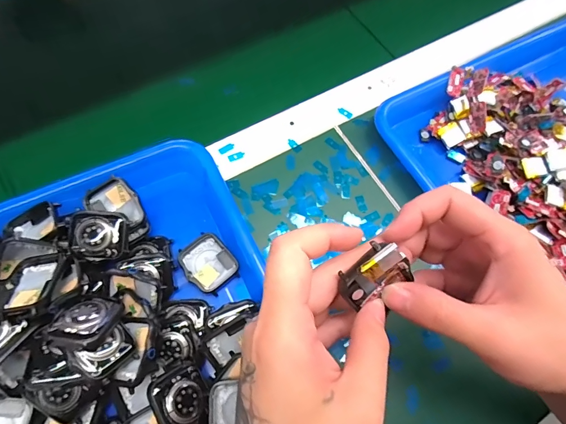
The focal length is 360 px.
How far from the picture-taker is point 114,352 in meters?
0.23

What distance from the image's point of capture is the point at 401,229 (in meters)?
0.20

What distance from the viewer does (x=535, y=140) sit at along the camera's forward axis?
33.1 centimetres

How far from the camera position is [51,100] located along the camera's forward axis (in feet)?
3.08

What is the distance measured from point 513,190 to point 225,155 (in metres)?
0.26

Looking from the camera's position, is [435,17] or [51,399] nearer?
[51,399]

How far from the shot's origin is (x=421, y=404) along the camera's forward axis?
27.3 cm

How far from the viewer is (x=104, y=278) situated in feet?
0.85

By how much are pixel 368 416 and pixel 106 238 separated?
21.7 cm

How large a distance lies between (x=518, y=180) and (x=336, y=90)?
19.6 centimetres

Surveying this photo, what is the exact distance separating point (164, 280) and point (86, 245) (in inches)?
2.46

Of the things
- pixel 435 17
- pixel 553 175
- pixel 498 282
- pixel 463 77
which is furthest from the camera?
pixel 435 17

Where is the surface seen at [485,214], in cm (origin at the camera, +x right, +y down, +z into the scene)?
(11.0, 0.1, 19.6)

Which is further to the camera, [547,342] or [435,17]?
[435,17]

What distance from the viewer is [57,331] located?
22.3 cm

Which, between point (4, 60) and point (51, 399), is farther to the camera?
point (4, 60)

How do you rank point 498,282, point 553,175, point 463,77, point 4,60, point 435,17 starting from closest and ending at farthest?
point 498,282
point 553,175
point 463,77
point 4,60
point 435,17

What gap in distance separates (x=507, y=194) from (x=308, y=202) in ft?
0.58

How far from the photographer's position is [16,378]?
0.24 meters

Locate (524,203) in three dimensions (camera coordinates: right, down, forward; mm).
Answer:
(209, -7, 314)

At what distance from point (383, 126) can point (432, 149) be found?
0.06 metres

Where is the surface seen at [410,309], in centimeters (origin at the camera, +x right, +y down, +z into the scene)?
(6.9, 5.3, 19.6)

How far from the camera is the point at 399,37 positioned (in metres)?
1.32
